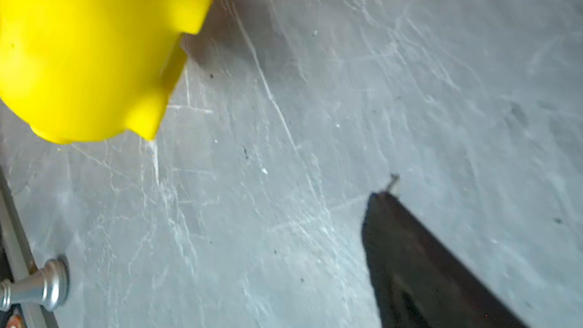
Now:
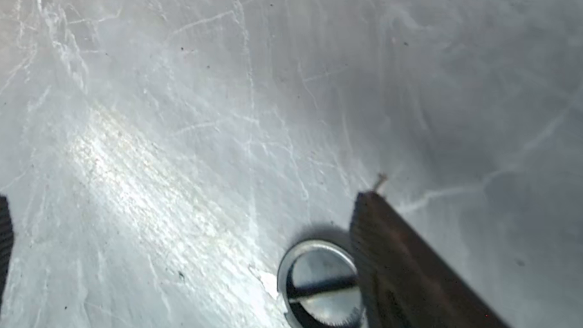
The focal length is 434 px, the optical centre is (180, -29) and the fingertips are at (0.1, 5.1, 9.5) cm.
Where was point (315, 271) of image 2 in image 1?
out of view
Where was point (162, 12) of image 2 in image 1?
[255, 206]
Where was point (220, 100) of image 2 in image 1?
[316, 322]
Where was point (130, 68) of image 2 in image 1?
[231, 263]
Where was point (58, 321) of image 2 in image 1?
out of view
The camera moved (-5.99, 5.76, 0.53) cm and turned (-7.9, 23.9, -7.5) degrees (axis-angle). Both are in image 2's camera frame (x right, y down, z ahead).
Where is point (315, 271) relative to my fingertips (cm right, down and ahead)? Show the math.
In image 1: out of view, so can't triangulate
Depth by eye ≈ 17.2 cm
Right of the camera ≈ 5.3 cm
Down from the camera ≈ 11.1 cm
Offset = (right, down, depth) - fingertips = (5.3, 11.1, 17.2) - (0.1, 5.1, 9.5) = (5.2, 6.0, 7.7) cm
Would closing now pinch that exact spot? no
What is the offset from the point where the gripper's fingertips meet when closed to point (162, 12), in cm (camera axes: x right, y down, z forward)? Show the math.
In image 1: (255, 206)
Lens distortion: small, but non-square pixels can throw off triangulation
Depth by eye ≈ 22.0 cm
Right of the camera = (x - centre x) × depth / focal length = (162 - 180) × 22.0 / 434 = -0.9 cm
Down from the camera = (y - centre y) × depth / focal length = (12 - (-29)) × 22.0 / 434 = 2.1 cm
Offset = (right, down, depth) - fingertips = (-0.9, 2.1, 22.0) - (0.1, 5.1, 9.5) = (-1.0, -3.0, 12.5) cm
Would closing now pinch that exact spot? no
